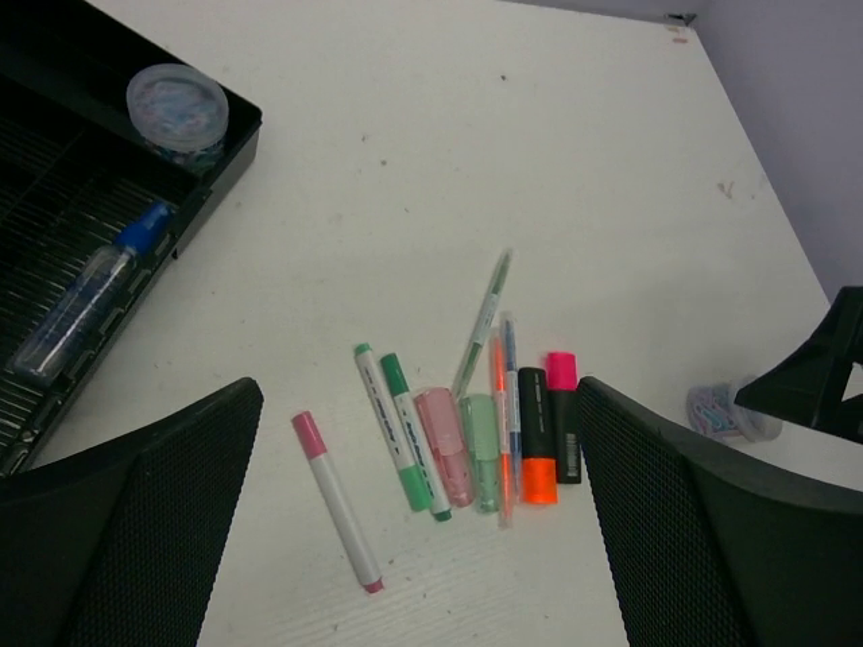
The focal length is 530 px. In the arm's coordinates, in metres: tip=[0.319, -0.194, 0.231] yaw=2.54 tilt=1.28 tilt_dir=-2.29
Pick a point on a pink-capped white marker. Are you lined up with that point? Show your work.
Pink-capped white marker: at (335, 502)
Where the gripper would land if it went straight down: (296, 495)
Offset right in the image ≈ 0.023 m
Offset up in the image ≈ -0.004 m
Image right, in the arm's axes = (cos(yaw), sin(yaw)) = (cos(2.54), sin(2.54)) = (-0.824, 0.566)
Image up, in the arm's axes = (-sin(yaw), cos(yaw)) = (-0.566, -0.824)
Move = offset right · image right + offset up · image up = 0.023 · (-0.824, 0.566) + (-0.004) · (-0.566, -0.824) = (-0.017, 0.016) m
Goal = tip + move = (0.319, -0.194) + (-0.017, 0.016) = (0.302, -0.178) m
Length of the move = √((-0.017)² + 0.016²) = 0.023 m
Lined up (within 0.02 m)? 0.023 ≥ 0.02, so no
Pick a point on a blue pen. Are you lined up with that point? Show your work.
Blue pen: at (88, 290)
Where the gripper would land if it went straight down: (296, 495)
Offset right in the image ≈ -0.133 m
Offset up in the image ≈ 0.102 m
Image right, in the arm's axes = (cos(yaw), sin(yaw)) = (cos(2.54), sin(2.54)) = (-0.824, 0.566)
Image up, in the arm's axes = (-sin(yaw), cos(yaw)) = (-0.566, -0.824)
Move = offset right · image right + offset up · image up = -0.133 · (-0.824, 0.566) + 0.102 · (-0.566, -0.824) = (0.052, -0.159) m
Goal = tip + move = (0.319, -0.194) + (0.052, -0.159) = (0.371, -0.353) m
Length of the move = √(0.052² + (-0.159)²) = 0.167 m
Lined up (within 0.02 m)? 0.167 ≥ 0.02, so no
